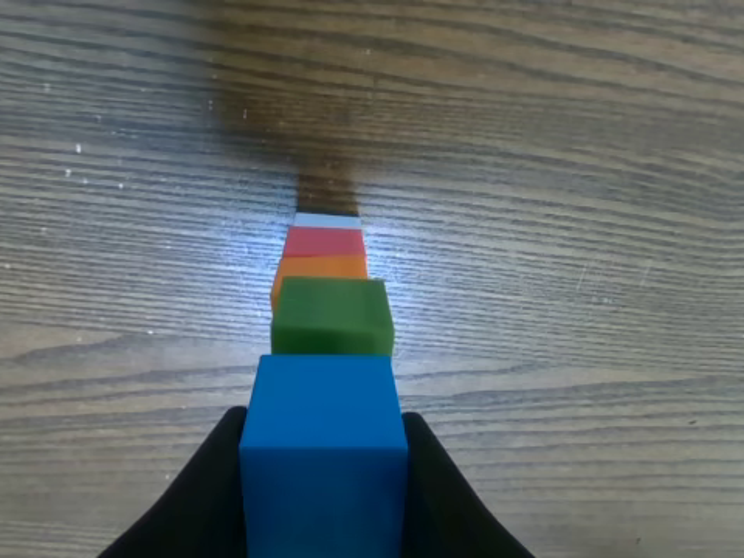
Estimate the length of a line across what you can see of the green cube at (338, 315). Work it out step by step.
True span ≈ 2.6 cm
Opposite edges: (273, 314), (391, 316)
Span in pixels = sqrt((391 - 273)^2 + (316 - 314)^2) = 118 px
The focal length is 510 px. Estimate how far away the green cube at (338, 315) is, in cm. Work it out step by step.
Depth = focal length * true span / span in pixels = 510 * 2.6 / 118 = 11.2 cm
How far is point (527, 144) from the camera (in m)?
0.19
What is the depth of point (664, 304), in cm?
21.7
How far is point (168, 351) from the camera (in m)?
0.23
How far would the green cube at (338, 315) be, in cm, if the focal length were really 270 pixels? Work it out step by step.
Depth = focal length * true span / span in pixels = 270 * 2.6 / 118 = 5.9 cm
